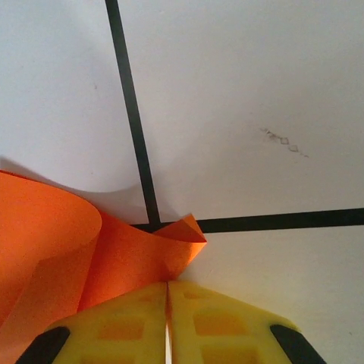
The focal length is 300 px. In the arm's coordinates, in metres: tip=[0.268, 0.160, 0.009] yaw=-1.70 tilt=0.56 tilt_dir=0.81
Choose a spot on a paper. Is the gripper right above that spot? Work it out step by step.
Paper: pixel (71, 259)
Where the gripper would land: (168, 295)
Error right in the picture ≈ -0.033 m
Error up in the picture ≈ 0.008 m
Picture right, in the arm's axes = (cos(yaw), sin(yaw)) = (cos(-1.70), sin(-1.70)) = (-0.129, -0.992)
Picture up, in the arm's axes = (-sin(yaw), cos(yaw)) = (0.992, -0.129)
Move = error right · picture right + error up · picture up = -0.033 · (-0.129, -0.992) + 0.008 · (0.992, -0.129) = (0.012, 0.032) m
Goal = tip + move = (0.268, 0.160) + (0.012, 0.032) = (0.280, 0.192) m
Length of the move = √(0.012² + 0.032²) = 0.034 m
Lined up (within 0.02 m)? 0.034 ≥ 0.02, so no
